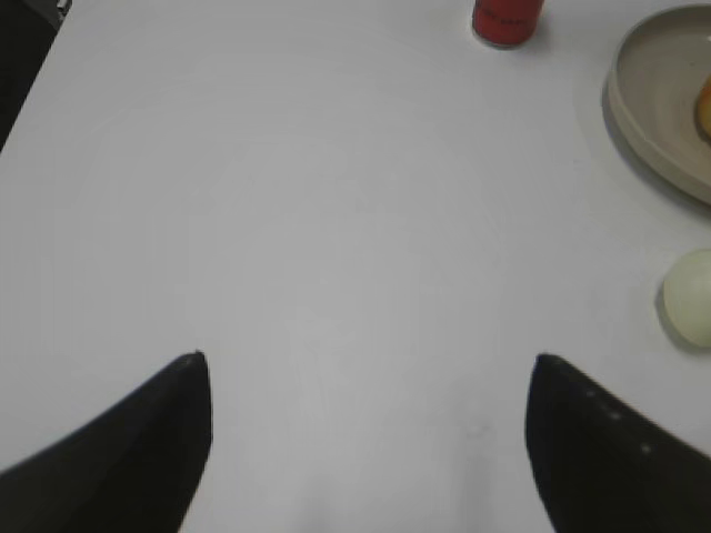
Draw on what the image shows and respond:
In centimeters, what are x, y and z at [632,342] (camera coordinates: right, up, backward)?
(16.7, -5.6, -33.6)

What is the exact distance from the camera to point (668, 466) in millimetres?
76

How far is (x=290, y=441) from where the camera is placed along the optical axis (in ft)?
1.030

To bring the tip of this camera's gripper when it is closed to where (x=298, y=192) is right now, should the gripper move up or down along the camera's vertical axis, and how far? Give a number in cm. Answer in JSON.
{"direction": "up", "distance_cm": 7.5}

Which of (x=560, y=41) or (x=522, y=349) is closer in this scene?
(x=522, y=349)

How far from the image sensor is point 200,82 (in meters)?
0.445

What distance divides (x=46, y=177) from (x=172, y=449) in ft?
1.224

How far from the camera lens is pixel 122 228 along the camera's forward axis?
0.382m

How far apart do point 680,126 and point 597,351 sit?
0.191 m

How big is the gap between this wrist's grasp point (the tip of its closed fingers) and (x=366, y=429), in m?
0.208

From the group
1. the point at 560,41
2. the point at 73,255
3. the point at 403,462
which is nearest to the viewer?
the point at 403,462

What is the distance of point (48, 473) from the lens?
0.074m

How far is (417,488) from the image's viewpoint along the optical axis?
301mm

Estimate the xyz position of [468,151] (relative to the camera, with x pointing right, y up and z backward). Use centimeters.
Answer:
(8.1, 7.4, -40.6)

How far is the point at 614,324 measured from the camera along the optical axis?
34.1 centimetres

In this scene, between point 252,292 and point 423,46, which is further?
point 423,46

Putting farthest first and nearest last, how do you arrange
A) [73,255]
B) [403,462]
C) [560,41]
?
[560,41] → [73,255] → [403,462]

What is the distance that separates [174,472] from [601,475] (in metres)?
0.074

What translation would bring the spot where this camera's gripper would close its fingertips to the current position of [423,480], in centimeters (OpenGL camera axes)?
(3.4, -9.4, -18.3)

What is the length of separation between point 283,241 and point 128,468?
294 mm

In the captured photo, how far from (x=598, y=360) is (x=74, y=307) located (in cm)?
33.0

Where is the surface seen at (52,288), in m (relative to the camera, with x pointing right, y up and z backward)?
(-0.202, -0.024, -0.362)

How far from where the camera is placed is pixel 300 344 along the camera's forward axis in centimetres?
34.0

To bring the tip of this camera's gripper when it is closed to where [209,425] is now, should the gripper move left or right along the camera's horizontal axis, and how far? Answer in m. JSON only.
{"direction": "left", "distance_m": 0.035}

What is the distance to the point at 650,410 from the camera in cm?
31.7

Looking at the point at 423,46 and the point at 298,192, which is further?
the point at 423,46

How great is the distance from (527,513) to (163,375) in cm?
25.6
